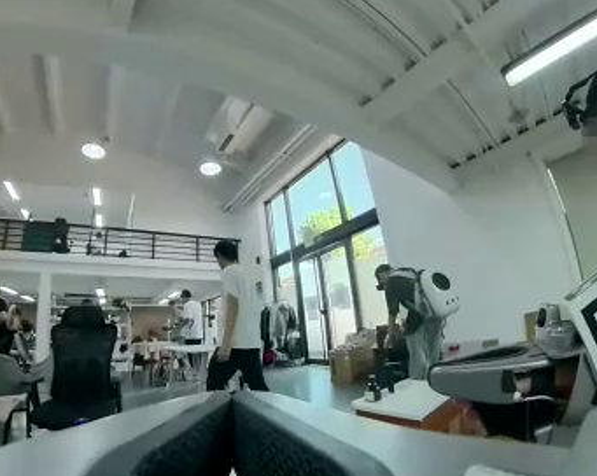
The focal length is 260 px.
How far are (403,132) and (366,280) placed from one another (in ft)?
9.30

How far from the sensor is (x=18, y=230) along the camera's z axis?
3816 millimetres

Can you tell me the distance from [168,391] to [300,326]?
10.438 feet

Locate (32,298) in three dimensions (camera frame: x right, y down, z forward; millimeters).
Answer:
(-6480, 1422, 4313)

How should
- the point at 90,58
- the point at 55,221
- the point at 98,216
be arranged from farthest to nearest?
the point at 98,216, the point at 55,221, the point at 90,58

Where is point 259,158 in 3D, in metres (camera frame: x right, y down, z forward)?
(-0.893, -1.965, 6.332)

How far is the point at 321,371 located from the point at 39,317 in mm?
5906

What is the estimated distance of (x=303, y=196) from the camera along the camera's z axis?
6212 millimetres

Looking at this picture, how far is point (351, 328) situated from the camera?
4.83 meters

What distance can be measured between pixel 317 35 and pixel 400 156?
1.44 metres

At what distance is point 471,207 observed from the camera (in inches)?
127.95

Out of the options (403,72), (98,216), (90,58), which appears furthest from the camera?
(98,216)

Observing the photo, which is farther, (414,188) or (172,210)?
(172,210)

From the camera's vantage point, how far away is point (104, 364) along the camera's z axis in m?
1.40

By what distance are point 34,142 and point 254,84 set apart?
6.79m

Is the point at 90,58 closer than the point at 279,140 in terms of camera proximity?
Yes

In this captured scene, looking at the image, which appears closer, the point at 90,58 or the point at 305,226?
the point at 90,58

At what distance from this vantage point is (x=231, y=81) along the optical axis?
144.1 cm

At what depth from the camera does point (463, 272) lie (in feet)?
10.64

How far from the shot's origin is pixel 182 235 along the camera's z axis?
6.50 m

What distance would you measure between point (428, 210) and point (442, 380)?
12.850 feet

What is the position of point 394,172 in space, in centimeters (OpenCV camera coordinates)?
(151.5, -102.2, 414.9)

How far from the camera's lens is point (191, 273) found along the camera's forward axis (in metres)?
6.32
